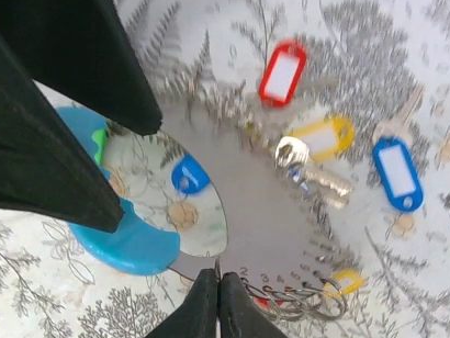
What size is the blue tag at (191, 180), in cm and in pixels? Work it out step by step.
Real size ~ 2.2 cm
Opposite edges: (176, 165), (201, 190)
Apparent size = sqrt((201 - 176)**2 + (190 - 165)**2) = 35 px
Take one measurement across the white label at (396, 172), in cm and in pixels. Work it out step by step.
Real size ~ 3.0 cm
Opposite edges: (388, 148), (405, 195)
Apparent size = sqrt((405 - 388)**2 + (195 - 148)**2) = 50 px
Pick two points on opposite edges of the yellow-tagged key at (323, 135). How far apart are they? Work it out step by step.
Real size ~ 2.3 cm
Opposite edges: (319, 122), (330, 156)
Apparent size = sqrt((330 - 319)**2 + (156 - 122)**2) = 36 px
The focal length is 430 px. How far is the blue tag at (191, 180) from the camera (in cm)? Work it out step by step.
Depth = focal length * real size / apparent size = 430 * 2.2 / 35 = 27.0 cm
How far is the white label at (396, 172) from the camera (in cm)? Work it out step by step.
Depth = focal length * real size / apparent size = 430 * 3.0 / 50 = 25.8 cm
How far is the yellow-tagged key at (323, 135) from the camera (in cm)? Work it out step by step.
Depth = focal length * real size / apparent size = 430 * 2.3 / 36 = 27.5 cm
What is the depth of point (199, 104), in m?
0.274
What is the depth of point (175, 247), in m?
0.163
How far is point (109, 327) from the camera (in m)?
0.254
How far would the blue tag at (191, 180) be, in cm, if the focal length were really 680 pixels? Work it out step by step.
Depth = focal length * real size / apparent size = 680 * 2.2 / 35 = 42.7 cm
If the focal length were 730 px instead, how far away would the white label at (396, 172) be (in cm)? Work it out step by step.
Depth = focal length * real size / apparent size = 730 * 3.0 / 50 = 43.8 cm
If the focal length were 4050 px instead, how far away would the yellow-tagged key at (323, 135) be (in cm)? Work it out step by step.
Depth = focal length * real size / apparent size = 4050 * 2.3 / 36 = 258.8 cm
